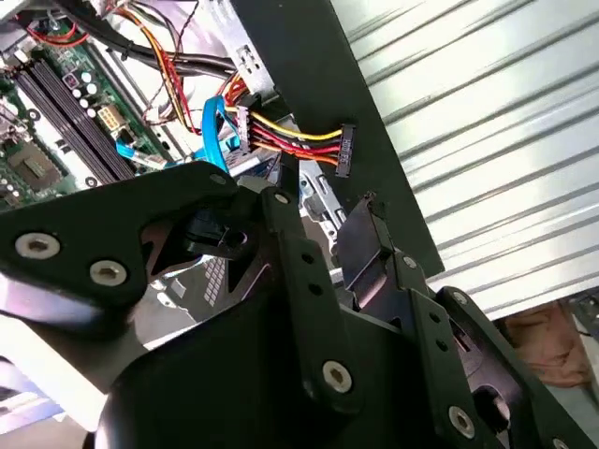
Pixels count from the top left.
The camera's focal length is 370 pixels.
(1) Can you measure the surface at (582, 236) to the surface at (155, 256)? (Unit: millimeters) Tell me briefly.
Solution: Straight-line distance, the surface at (582, 236) to the surface at (155, 256): 470 millimeters.
(2) Can you measure the surface at (546, 391) to the surface at (65, 355)? (Unit: millimeters) Tell me briefly.
Solution: Straight-line distance, the surface at (546, 391) to the surface at (65, 355): 108 millimeters.
(3) Can you measure the surface at (366, 43) to the surface at (559, 264)? (Unit: millimeters) Tell me briefly.
Solution: Straight-line distance, the surface at (366, 43) to the surface at (559, 264): 334 millimeters.
(4) How far away from the viewer does the surface at (582, 236) sit? (Unit: millimeters) Tell me briefly.
Solution: The range from the camera to the surface at (582, 236) is 406 millimeters.
